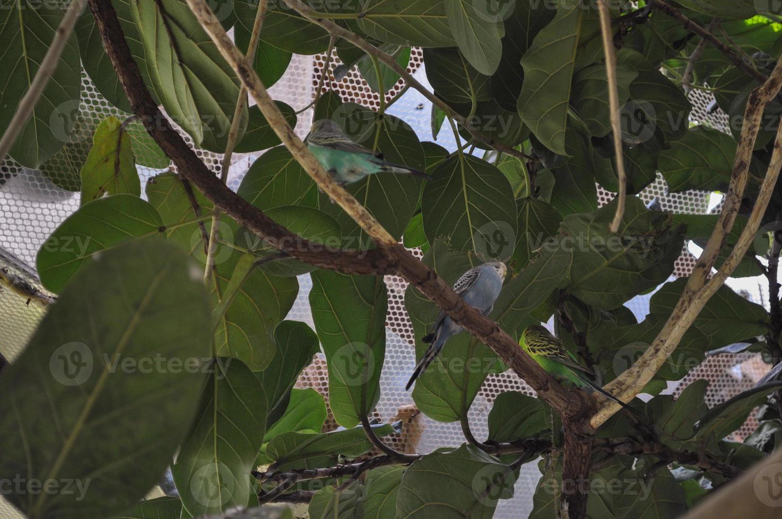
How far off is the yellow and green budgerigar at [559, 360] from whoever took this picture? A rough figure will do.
Maybe 0.88 m.
